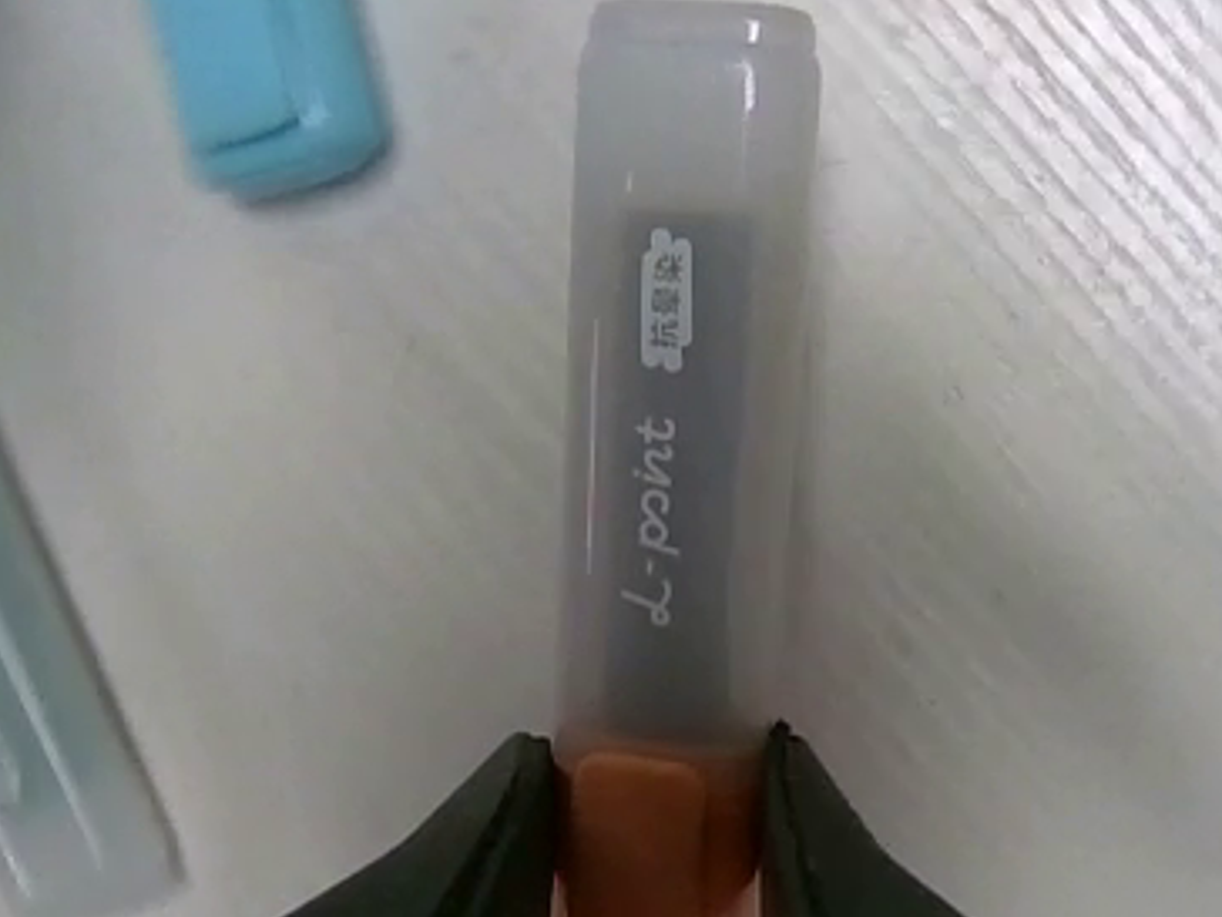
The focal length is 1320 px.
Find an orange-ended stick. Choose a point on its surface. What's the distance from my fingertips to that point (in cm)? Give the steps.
Where the fingertips would meet: at (660, 768), depth ≈ 14.9 cm
Orange-ended stick: at (696, 89), depth ≈ 11.7 cm
Ahead = object depth − fingertip depth = 11.7 − 14.9 = -3.2 cm
Right of the fingertips ≈ 0.5 cm
Down from the fingertips ≈ -6.4 cm
Straight-line distance = √(ahead² + right² + down²) = √((-3.2)² + 0.5² + (-6.4)²) = 7.2 cm
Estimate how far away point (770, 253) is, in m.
0.121
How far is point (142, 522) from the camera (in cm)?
17.7
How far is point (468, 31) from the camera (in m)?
0.155
